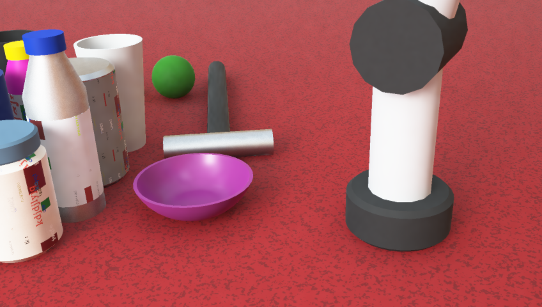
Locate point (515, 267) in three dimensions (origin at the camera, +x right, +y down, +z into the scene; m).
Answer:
(0.174, 0.081, 0.405)

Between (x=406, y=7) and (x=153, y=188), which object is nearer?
(x=406, y=7)

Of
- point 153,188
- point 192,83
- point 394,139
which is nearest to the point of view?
point 394,139

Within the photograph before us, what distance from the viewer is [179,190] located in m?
0.51

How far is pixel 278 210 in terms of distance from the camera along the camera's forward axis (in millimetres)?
486

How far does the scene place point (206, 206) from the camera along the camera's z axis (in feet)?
1.45

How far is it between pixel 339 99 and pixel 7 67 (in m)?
0.39

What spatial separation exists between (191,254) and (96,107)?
164 millimetres

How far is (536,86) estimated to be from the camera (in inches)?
30.07

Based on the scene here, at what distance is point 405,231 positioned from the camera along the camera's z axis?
0.41m

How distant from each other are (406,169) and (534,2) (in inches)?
42.65

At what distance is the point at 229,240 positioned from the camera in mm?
447

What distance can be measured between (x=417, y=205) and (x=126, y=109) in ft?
1.04

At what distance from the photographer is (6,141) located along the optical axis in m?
0.40

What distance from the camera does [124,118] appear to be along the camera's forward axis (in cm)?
58.7

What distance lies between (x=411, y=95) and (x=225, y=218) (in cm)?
18.6

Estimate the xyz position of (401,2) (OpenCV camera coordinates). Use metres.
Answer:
(0.082, -0.094, 0.355)

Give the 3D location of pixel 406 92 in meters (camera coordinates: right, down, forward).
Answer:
(0.089, -0.040, 0.376)

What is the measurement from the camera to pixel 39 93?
433 millimetres

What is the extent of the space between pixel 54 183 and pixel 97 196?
0.125 feet

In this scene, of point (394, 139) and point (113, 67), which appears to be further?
point (113, 67)

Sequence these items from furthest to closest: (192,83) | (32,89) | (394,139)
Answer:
(192,83) > (32,89) > (394,139)

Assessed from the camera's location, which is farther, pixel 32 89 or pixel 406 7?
pixel 32 89
